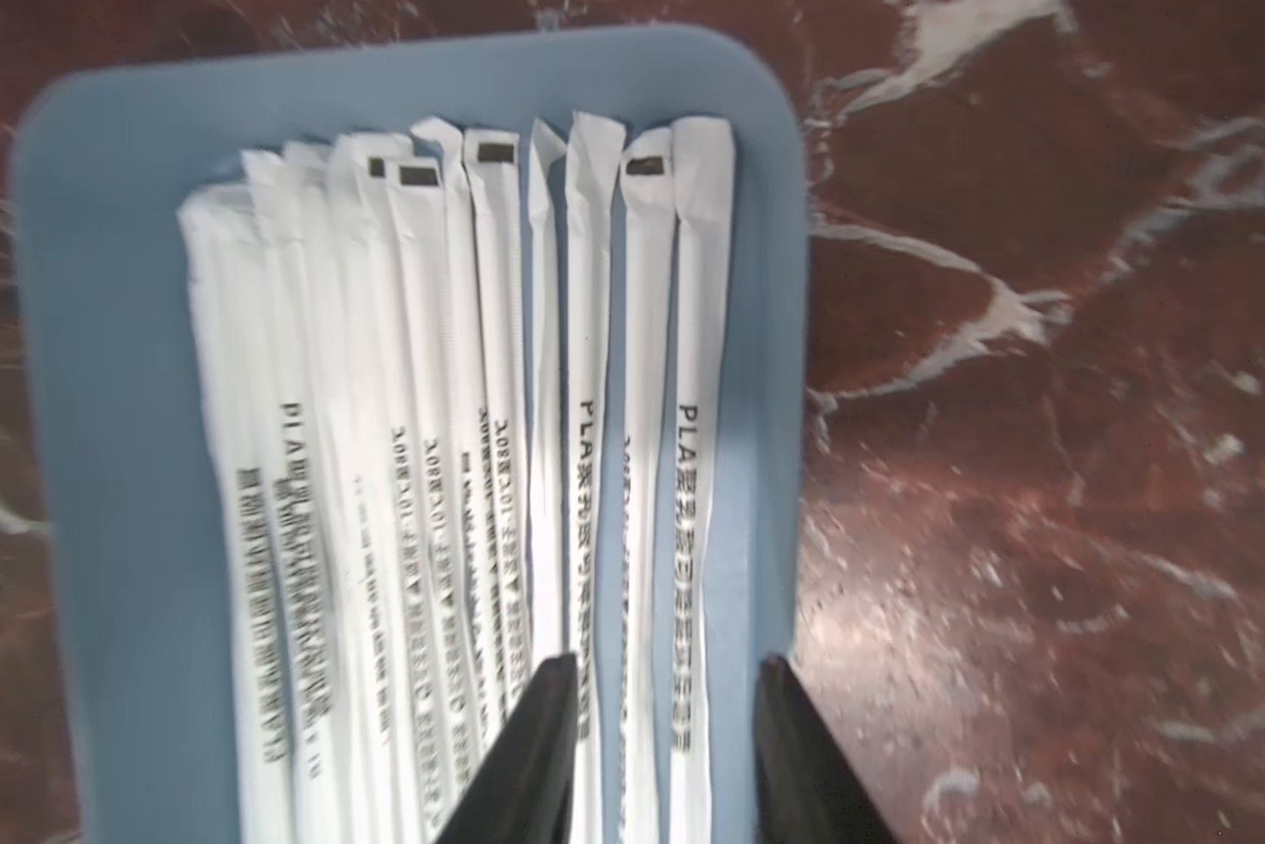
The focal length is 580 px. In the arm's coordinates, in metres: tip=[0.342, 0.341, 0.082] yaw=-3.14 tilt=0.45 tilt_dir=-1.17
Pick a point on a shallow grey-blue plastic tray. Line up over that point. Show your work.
Shallow grey-blue plastic tray: pixel (135, 133)
Going straight down, the gripper lands at: (707, 538)
Gap right in the picture: about -0.158 m
Gap up in the picture: about 0.103 m
Picture right, in the arm's axes = (cos(yaw), sin(yaw)) = (cos(-3.14), sin(-3.14)) = (-1.000, -0.002)
Picture up, in the arm's axes = (-sin(yaw), cos(yaw)) = (0.002, -1.000)
Move = gap right * picture right + gap up * picture up = -0.158 * (-1.000, -0.002) + 0.103 * (0.002, -1.000) = (0.158, -0.103) m
Goal = tip + move = (0.342, 0.341) + (0.158, -0.103) = (0.500, 0.238) m
Distance to move = sqrt(0.158^2 + (-0.103)^2) = 0.189 m
Lined up to begin with (within 0.02 m)? 0.189 >= 0.02, so no
